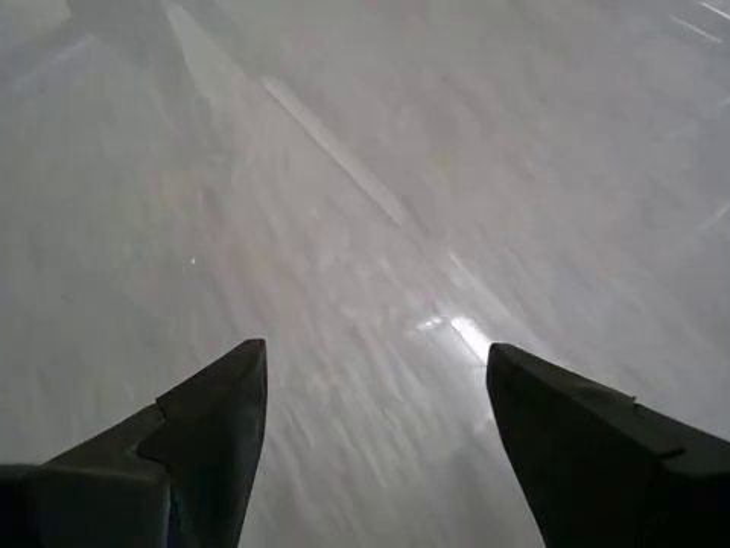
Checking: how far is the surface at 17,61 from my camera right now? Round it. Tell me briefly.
I'd say 28 cm.

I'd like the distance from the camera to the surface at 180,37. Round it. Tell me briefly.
About 27 cm from the camera.

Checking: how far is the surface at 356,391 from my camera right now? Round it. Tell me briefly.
Estimated at 17 cm.

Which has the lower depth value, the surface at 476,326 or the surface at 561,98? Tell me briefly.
The surface at 476,326.

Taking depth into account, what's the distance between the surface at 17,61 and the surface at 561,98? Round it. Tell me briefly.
Just about 31 cm.

